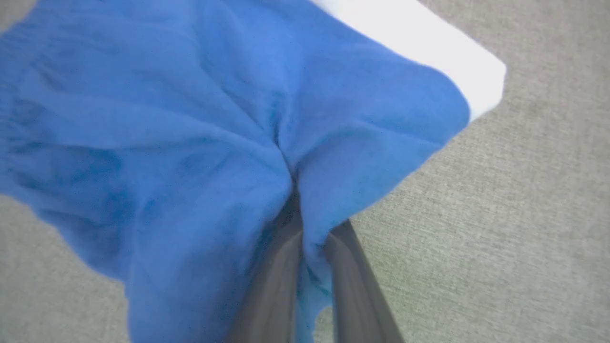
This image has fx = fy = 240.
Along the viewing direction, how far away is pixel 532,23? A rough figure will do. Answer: About 13 cm.
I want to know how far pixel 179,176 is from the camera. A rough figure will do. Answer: About 11 cm.
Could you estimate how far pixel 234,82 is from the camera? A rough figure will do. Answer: About 12 cm.
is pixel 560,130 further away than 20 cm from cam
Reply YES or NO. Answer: NO.
